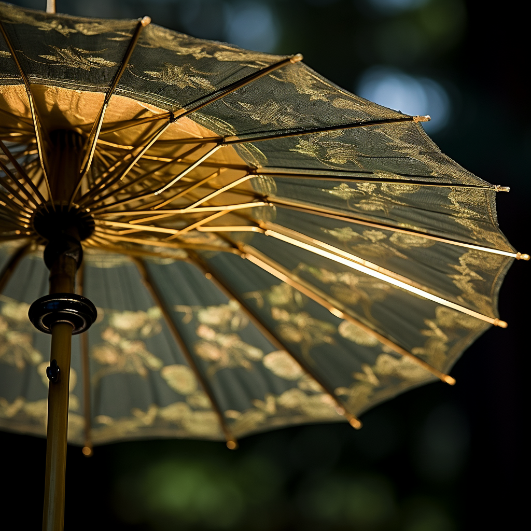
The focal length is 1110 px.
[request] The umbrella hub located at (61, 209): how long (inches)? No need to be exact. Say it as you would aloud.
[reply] four inches
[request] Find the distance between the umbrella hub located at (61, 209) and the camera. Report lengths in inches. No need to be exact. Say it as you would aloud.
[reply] thirty-three inches
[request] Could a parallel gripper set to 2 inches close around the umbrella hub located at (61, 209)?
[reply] yes
